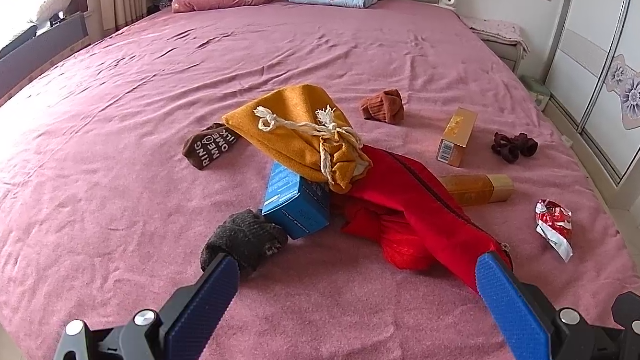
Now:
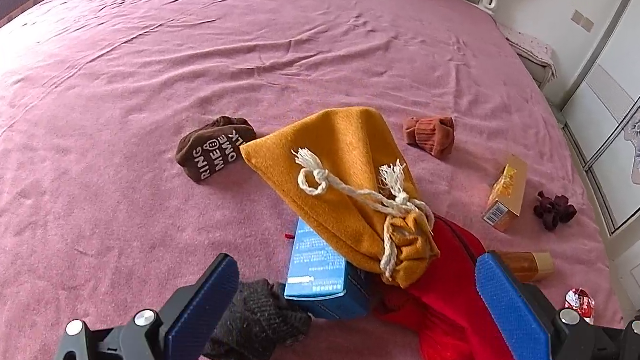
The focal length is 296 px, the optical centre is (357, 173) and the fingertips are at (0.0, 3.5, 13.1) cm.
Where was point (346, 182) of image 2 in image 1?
[290, 121]
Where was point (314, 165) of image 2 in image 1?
[266, 113]
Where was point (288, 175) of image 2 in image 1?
[252, 124]
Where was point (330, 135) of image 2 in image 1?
[281, 102]
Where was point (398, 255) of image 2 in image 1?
[331, 159]
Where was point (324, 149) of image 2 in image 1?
[277, 109]
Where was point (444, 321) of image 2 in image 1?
[395, 222]
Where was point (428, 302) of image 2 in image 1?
[370, 198]
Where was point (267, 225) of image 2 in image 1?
[254, 186]
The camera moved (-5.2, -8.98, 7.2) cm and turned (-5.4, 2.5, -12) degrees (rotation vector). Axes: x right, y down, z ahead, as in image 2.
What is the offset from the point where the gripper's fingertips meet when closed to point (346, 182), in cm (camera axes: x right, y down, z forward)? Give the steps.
Match in image 1: (290, 121)
Lens distortion: small
Without the rotation = (290, 121) rotated by (5.4, -2.5, 12) degrees = (290, 76)
Disparity in y = 76 - 182 = -106 px
Pixels from centre = 76 - 173 = -97 px
Depth = (focal length × move down - pixels from centre × move ahead) / disparity = (296 × (-8.98) - (-97) × 7.2) / (-106) = (-2658.08 - (-698.4)) / (-106) = -1959.68 / (-106) = 18.5 cm
Right of the camera = (x - centre x) × depth / focal length = (346 - 357) × 18.5 / 296 = -0.7 cm
Down from the camera = (y - centre y) × depth / focal length = (182 - 173) × 18.5 / 296 = 0.6 cm
Offset = (right, down, depth) - fingertips = (-0.7, 0.6, 18.5) - (0.0, 3.5, 13.1) = (-0.7, -2.9, 5.4) cm
Between the fingers? no
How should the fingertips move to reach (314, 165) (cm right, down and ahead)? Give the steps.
Match in image 1: (266, 113)
Lens distortion: small
Without the rotation = (266, 113) rotated by (5.4, -2.5, 12) degrees = (267, 62)
Disparity in y = 62 - 165 = -103 px
Pixels from centre = 62 - 173 = -111 px
Depth = (focal length × move down - pixels from centre × move ahead) / disparity = (296 × (-8.98) - (-111) × 7.2) / (-103) = (-2658.08 - (-799.2)) / (-103) = -1858.88 / (-103) = 18.0 cm
Right of the camera = (x - centre x) × depth / focal length = (314 - 357) × 18.0 / 296 = -2.6 cm
Down from the camera = (y - centre y) × depth / focal length = (165 - 173) × 18.0 / 296 = -0.5 cm
Offset = (right, down, depth) - fingertips = (-2.6, -0.5, 18.0) - (0.0, 3.5, 13.1) = (-2.6, -4.0, 4.9) cm
Between the fingers? no
